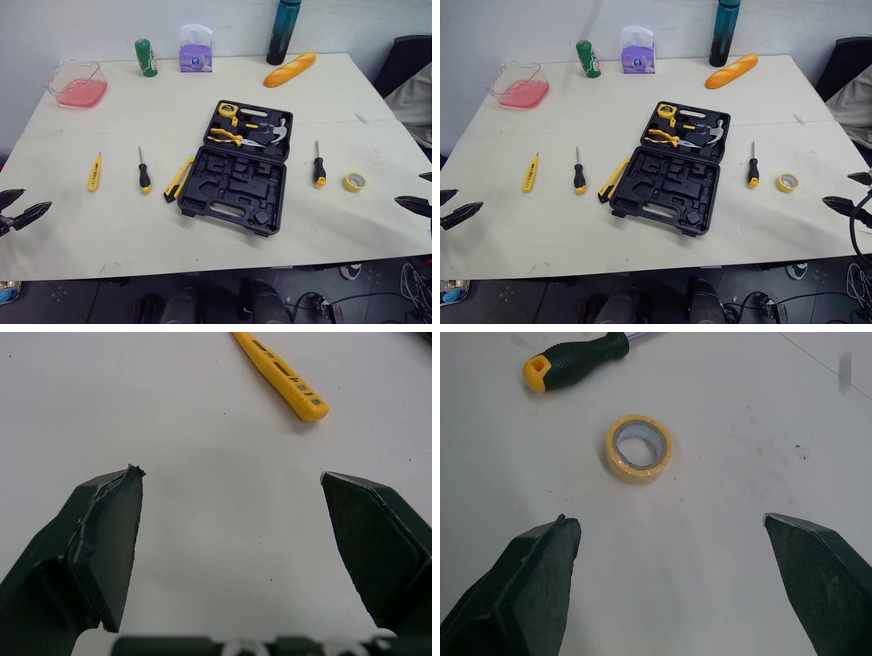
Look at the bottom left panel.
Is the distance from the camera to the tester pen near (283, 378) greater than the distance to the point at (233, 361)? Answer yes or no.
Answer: no
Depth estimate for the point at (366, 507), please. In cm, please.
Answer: 7.2
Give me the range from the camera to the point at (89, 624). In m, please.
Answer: 0.064
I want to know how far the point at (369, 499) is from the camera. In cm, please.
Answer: 7.0
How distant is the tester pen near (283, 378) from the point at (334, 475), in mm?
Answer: 117
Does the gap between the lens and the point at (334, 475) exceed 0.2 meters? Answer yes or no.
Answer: no
